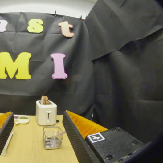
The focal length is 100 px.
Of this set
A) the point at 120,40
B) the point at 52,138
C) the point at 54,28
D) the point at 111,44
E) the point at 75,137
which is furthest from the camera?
the point at 54,28

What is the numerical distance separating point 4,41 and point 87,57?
94.3cm

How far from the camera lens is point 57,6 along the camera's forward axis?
3.769 ft

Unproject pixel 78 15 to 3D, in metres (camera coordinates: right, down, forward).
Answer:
(0.085, -1.165, 1.268)

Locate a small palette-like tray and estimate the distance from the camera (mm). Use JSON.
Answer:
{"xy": [21, 119], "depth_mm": 539}

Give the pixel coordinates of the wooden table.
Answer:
[28,154]

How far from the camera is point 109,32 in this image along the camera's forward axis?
2.777 ft

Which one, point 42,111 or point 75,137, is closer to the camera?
point 75,137

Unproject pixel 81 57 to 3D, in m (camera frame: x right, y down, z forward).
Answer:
(0.014, -0.306, 1.122)

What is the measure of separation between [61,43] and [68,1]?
4.033ft

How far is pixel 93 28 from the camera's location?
3.545 ft

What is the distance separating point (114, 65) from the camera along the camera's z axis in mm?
875

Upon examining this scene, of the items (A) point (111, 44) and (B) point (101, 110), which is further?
(B) point (101, 110)

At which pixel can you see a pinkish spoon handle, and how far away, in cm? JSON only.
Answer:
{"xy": [62, 133], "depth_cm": 33.3}

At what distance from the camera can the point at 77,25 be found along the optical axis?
1.15 m

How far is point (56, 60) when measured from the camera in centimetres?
97.3

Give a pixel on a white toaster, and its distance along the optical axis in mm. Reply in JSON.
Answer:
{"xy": [45, 112], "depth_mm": 544}

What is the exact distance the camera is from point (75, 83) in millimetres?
1073

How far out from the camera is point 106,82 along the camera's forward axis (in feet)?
3.25

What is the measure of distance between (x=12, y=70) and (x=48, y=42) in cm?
51.6

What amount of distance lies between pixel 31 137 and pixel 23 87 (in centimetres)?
59.1
